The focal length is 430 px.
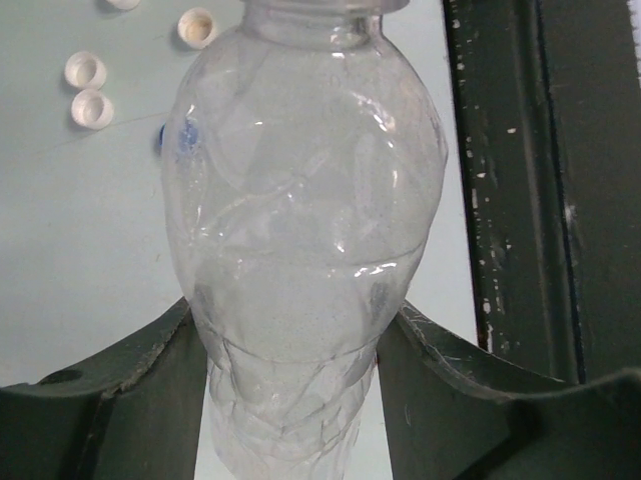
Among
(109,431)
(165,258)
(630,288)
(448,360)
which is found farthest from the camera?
(165,258)

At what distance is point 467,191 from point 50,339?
36.0cm

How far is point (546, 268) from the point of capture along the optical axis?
30.6cm

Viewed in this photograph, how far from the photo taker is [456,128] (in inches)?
12.73

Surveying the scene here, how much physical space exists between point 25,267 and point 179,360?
350 millimetres

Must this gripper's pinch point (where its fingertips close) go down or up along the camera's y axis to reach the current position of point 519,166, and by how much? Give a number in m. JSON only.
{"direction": "up", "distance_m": 0.071}

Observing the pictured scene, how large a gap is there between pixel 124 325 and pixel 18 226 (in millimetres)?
134

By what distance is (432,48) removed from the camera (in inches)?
12.96

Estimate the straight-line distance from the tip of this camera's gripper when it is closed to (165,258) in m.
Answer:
0.231

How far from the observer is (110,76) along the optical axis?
363 mm

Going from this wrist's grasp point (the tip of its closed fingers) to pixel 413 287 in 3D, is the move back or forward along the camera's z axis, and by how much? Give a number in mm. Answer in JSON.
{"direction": "forward", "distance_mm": 171}

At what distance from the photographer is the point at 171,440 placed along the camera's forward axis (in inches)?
3.55

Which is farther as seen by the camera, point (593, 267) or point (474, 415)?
point (593, 267)

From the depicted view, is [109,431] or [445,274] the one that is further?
[445,274]

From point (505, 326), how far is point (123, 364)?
28.7cm

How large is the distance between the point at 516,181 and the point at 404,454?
25.8 cm

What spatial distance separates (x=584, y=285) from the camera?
11.84 inches

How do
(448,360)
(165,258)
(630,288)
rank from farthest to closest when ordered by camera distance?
1. (165,258)
2. (630,288)
3. (448,360)

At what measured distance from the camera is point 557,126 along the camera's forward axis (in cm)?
30.8

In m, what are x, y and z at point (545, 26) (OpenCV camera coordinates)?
(0.162, -0.154, 0.315)

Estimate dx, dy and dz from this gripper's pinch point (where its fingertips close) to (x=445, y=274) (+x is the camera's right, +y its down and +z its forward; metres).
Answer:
(0.099, 0.007, 0.169)

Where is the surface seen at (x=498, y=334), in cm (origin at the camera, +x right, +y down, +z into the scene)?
(12.6, 6.7, 30.9)

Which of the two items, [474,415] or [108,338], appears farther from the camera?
[108,338]

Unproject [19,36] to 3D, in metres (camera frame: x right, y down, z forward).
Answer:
(-0.274, -0.185, 0.378)

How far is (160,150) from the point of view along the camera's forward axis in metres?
0.353

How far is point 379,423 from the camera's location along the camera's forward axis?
1.043 feet

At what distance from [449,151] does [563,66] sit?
3.84 inches
